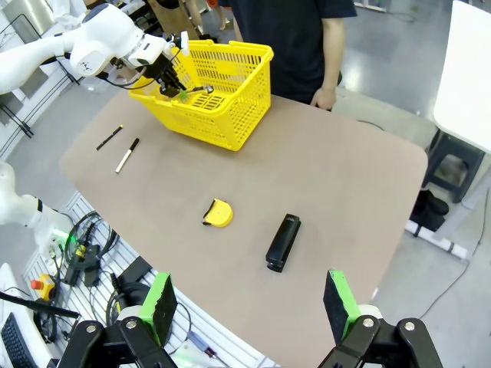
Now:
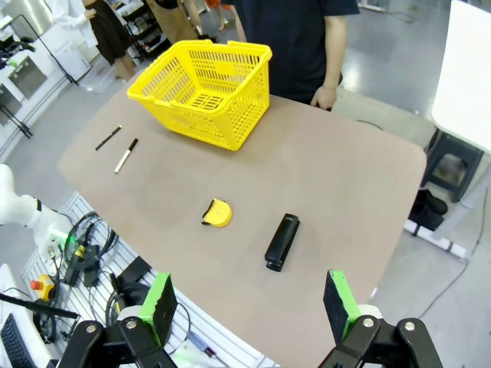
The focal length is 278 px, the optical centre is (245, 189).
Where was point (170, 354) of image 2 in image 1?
[171, 354]
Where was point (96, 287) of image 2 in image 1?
[96, 286]
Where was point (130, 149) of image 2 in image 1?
[131, 148]
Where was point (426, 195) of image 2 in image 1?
[427, 195]
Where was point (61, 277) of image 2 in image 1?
[62, 277]
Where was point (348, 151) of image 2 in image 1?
[349, 151]
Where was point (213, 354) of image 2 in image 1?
[214, 354]
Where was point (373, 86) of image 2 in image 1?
[374, 86]
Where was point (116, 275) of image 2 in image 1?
[117, 275]
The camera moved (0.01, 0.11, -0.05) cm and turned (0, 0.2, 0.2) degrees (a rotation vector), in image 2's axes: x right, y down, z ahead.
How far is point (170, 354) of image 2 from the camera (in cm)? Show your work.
Same point in image 1: (171, 354)
Lens distortion: too large to triangulate
Depth by eye ≈ 64.2 cm
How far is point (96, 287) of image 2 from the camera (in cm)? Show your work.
Same point in image 1: (96, 286)
Lens distortion: too large to triangulate
Depth by eye ≈ 80.2 cm
